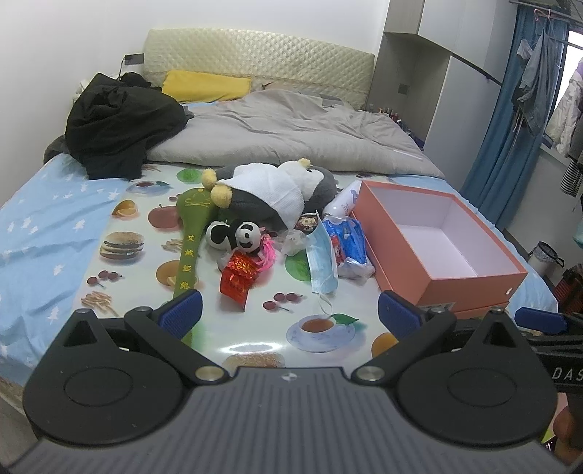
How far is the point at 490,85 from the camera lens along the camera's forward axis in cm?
165.6

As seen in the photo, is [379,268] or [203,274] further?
[379,268]

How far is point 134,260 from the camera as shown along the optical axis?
1.478 ft

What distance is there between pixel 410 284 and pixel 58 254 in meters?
0.668

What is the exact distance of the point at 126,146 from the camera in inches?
26.89

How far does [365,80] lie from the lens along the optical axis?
6.414ft

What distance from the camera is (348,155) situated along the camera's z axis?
0.906m

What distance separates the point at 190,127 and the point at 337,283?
80.5cm

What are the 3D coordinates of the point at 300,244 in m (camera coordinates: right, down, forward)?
(0.020, 0.031, 0.527)

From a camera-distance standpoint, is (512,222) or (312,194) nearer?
(312,194)

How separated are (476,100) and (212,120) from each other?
2143 millimetres

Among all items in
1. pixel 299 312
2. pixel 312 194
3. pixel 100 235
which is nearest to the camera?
pixel 299 312

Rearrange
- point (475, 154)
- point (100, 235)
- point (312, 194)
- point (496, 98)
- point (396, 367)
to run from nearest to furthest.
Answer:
point (396, 367), point (100, 235), point (312, 194), point (496, 98), point (475, 154)

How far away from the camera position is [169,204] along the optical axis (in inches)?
24.24

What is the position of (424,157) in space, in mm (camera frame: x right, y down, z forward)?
(688, -366, 1248)

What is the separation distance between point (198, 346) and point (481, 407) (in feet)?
1.225

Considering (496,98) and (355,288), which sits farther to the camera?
(496,98)

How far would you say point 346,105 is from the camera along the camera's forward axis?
183.0 cm

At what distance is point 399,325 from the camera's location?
0.350ft

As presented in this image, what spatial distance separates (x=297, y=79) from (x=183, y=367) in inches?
85.57

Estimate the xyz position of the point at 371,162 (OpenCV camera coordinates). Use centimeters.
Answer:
(29.4, -24.1, 94.1)

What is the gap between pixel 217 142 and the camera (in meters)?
0.822

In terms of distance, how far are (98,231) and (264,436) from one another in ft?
2.000
